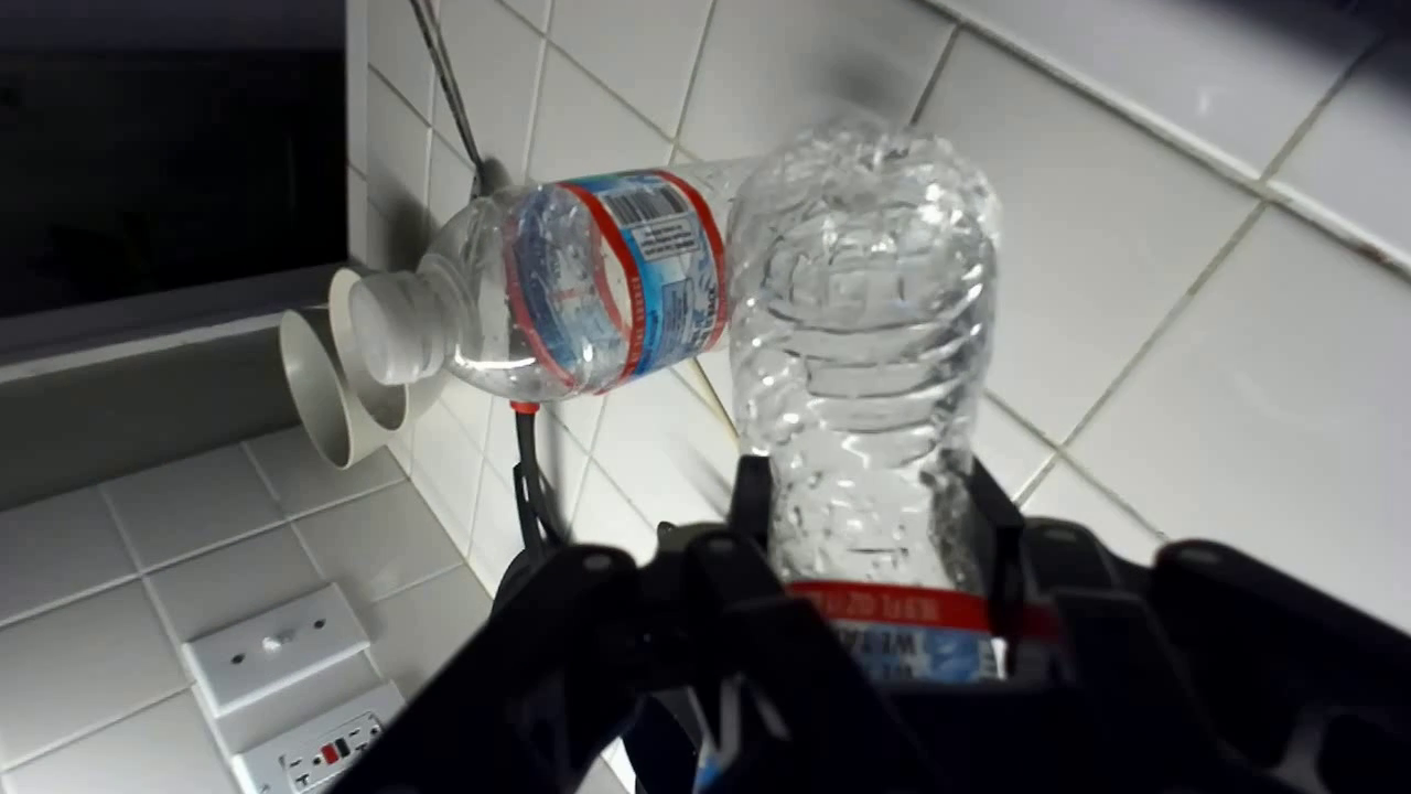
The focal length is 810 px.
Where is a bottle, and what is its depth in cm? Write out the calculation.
Position in the image: (560, 299)
Opposite edges: (543, 185), (570, 396)
Span in the image = √((570 - 543)² + (396 - 185)²) = 213 px
True span ≈ 6.2 cm
Depth = focal length × true span / span in the image = 810 × 6.2 / 213 = 23.6 cm
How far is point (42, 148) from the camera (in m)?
1.83
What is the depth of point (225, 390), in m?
0.88
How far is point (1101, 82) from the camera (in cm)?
24.7
